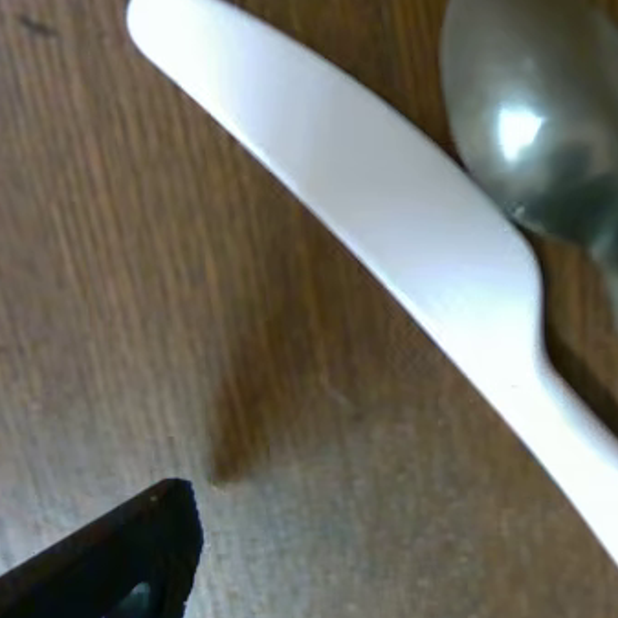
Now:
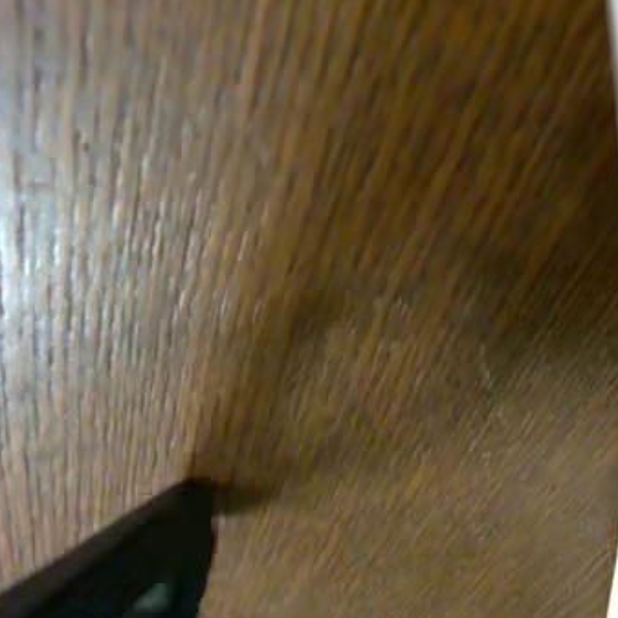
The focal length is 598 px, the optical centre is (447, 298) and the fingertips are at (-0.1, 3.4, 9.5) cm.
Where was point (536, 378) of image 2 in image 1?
[383, 388]
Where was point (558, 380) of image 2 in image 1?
[402, 382]
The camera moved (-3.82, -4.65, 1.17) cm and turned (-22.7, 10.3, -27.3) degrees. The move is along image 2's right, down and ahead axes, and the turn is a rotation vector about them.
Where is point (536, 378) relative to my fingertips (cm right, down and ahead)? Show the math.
Match in image 1: (383, 388)
Lens distortion: small
With the camera's turn undone = (383, 388) rotated by (22.7, -10.3, 27.3) degrees = (291, 85)
Shift in y = 85 - 378 = -293 px
Pixels from centre = 85 - 298 = -213 px
Depth = (focal length * move down - pixels from centre * move ahead) / shift = (598 * (-4.65) - (-213) * 1.17) / (-293) = (-2780.7 - (-249.21)) / (-293) = -2531.49 / (-293) = 8.6 cm
Right of the camera = (x - centre x) * depth / focal length = (536 - 447) * 8.6 / 598 = 1.3 cm
Down from the camera = (y - centre y) * depth / focal length = (378 - 298) * 8.6 / 598 = 1.2 cm
From the fingertips = (right, down, depth) - fingertips = (1.3, 1.2, 8.6) - (-0.1, 3.4, 9.5) = (1.4, -2.2, -0.9) cm
Is that point where the fingertips would close? no
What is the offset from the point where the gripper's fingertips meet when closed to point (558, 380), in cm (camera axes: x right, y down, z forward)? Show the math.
Match in image 1: (402, 382)
Lens distortion: small
With the camera's turn undone = (402, 382) rotated by (22.7, -10.3, 27.3) degrees = (313, 89)
Shift in y = 89 - 380 = -291 px
Pixels from centre = 89 - 298 = -209 px
Depth = (focal length * move down - pixels from centre * move ahead) / shift = (598 * (-4.65) - (-209) * 1.17) / (-291) = (-2780.7 - (-244.53)) / (-291) = -2536.17 / (-291) = 8.7 cm
Right of the camera = (x - centre x) * depth / focal length = (558 - 447) * 8.7 / 598 = 1.6 cm
Down from the camera = (y - centre y) * depth / focal length = (380 - 298) * 8.7 / 598 = 1.2 cm
From the fingertips = (right, down, depth) - fingertips = (1.6, 1.2, 8.7) - (-0.1, 3.4, 9.5) = (1.7, -2.2, -0.8) cm
Is that point where the fingertips would close? no
